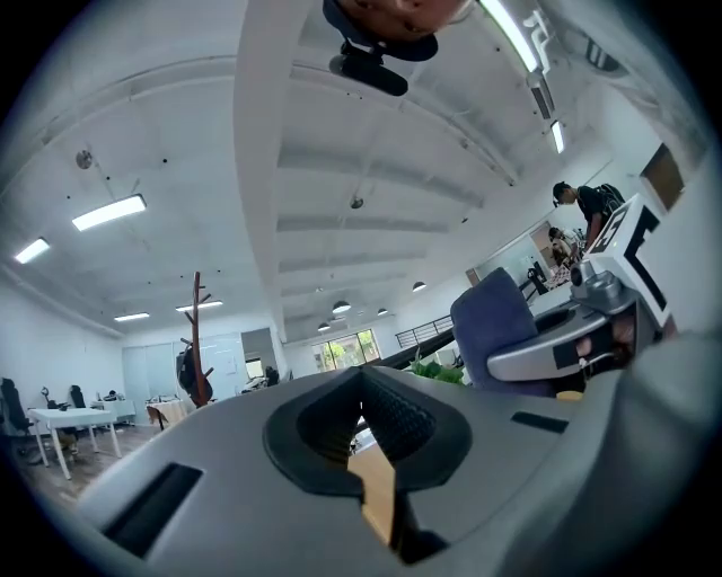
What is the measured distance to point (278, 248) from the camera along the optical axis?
11.642 feet

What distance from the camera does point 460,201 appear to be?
379.6cm

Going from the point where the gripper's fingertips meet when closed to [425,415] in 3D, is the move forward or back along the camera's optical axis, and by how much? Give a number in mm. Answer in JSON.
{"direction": "back", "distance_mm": 54}

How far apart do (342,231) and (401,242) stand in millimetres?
2021

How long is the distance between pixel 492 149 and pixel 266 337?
23.314 ft

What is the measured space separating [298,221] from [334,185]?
3.547 ft

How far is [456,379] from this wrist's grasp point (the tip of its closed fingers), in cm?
48.5

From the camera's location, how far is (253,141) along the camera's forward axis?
642 millimetres

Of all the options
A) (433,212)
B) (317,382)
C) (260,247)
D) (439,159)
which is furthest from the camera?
(433,212)

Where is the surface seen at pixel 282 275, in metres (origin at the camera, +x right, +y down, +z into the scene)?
(-2.055, -0.264, 4.331)

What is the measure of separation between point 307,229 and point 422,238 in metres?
3.538

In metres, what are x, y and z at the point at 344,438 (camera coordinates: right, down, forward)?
(-0.008, 0.086, 0.076)

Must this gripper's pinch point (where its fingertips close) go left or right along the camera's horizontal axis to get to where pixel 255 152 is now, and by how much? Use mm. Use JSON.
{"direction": "left", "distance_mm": 573}

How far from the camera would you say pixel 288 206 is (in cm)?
278.6

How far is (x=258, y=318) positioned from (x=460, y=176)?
21.022 ft

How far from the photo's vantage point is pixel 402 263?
5989 mm

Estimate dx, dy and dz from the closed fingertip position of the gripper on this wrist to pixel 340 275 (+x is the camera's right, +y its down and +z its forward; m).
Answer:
(-0.624, -0.367, 5.261)

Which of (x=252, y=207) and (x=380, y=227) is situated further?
(x=380, y=227)

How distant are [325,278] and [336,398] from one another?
527.8 cm

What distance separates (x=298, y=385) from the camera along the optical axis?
0.249 ft

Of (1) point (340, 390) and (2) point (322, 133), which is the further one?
(2) point (322, 133)

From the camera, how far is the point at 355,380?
95 mm

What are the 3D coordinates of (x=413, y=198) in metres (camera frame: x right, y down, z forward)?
(1.213, -1.953, 3.512)

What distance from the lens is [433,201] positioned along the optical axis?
3.721m

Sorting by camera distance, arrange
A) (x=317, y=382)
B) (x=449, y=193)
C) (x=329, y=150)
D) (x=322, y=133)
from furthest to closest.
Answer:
1. (x=449, y=193)
2. (x=329, y=150)
3. (x=322, y=133)
4. (x=317, y=382)

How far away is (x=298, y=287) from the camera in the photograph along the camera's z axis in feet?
17.051
